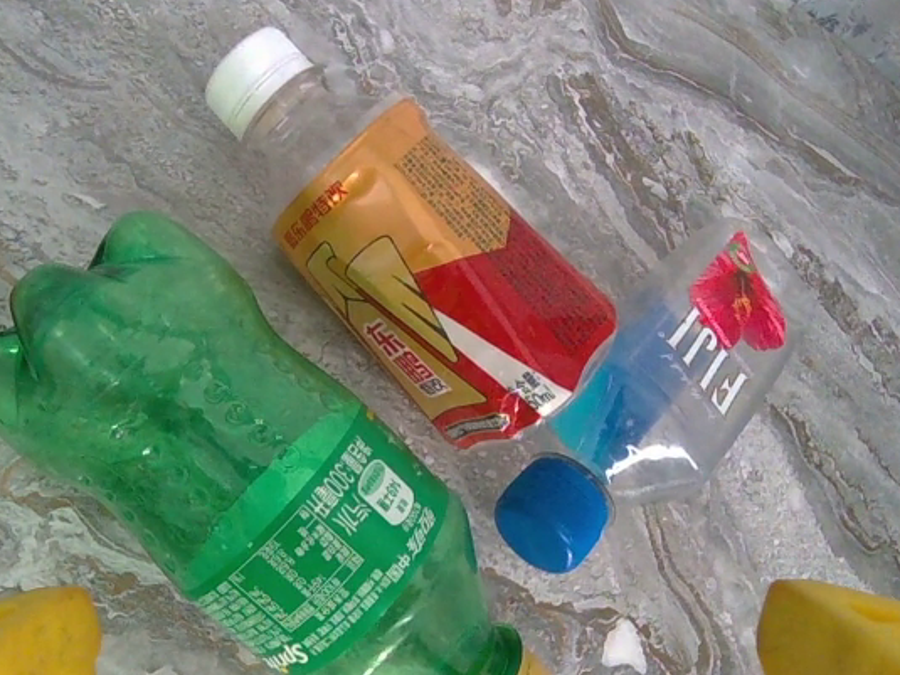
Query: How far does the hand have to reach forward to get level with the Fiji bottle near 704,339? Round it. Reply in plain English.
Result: 5 in or so.
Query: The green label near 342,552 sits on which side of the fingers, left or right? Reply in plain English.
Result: Left.
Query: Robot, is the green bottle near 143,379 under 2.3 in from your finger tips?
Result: no
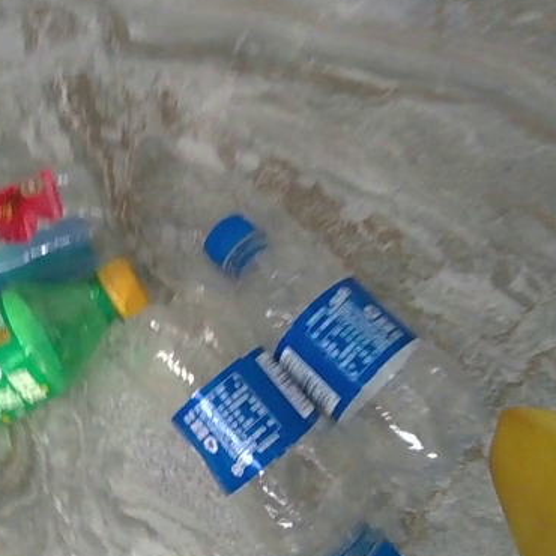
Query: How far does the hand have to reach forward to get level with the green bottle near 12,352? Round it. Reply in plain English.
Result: 6 in or so.
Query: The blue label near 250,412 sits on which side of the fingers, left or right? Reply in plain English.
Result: Right.
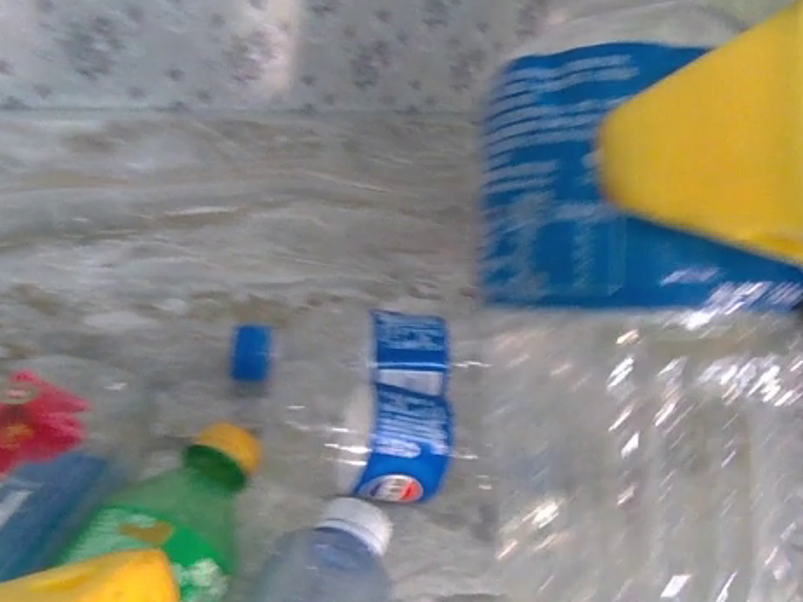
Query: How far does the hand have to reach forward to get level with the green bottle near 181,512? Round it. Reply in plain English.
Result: 5 in or so.
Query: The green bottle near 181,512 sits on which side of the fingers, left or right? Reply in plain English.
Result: Left.
